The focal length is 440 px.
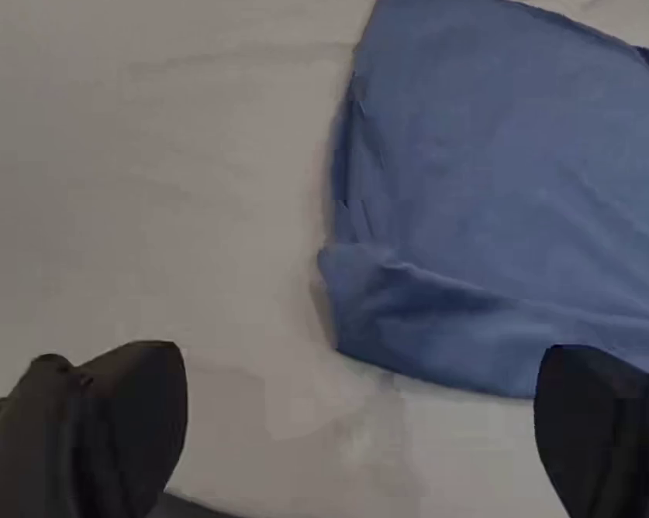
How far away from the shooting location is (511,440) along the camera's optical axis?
20.3cm

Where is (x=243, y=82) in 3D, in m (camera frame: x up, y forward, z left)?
(0.136, 0.323, 0.066)

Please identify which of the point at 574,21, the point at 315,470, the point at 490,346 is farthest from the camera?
the point at 574,21

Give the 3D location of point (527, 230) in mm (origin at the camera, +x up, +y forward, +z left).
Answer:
(15, 273, -134)

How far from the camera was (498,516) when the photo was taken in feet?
0.598

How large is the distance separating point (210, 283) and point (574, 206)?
254 millimetres

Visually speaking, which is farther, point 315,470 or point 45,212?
point 45,212

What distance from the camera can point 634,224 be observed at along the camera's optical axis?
28.5cm

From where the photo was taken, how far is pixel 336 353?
222 mm

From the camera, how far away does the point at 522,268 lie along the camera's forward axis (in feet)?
0.844

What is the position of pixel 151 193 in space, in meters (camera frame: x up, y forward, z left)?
(0.037, 0.260, 0.108)

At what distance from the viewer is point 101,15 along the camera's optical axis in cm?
35.7

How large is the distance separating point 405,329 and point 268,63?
248 millimetres

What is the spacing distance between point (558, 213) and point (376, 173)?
0.135m

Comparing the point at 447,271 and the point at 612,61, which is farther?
the point at 612,61

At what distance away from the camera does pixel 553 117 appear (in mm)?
343

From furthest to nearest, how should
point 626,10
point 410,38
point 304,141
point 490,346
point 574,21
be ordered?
point 626,10, point 574,21, point 410,38, point 304,141, point 490,346

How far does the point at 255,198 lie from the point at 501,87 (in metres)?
0.251

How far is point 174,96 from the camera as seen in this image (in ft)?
1.004

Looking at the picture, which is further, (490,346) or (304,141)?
(304,141)

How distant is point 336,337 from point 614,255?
0.206 meters

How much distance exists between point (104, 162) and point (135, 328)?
0.121 metres

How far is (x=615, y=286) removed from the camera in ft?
0.836
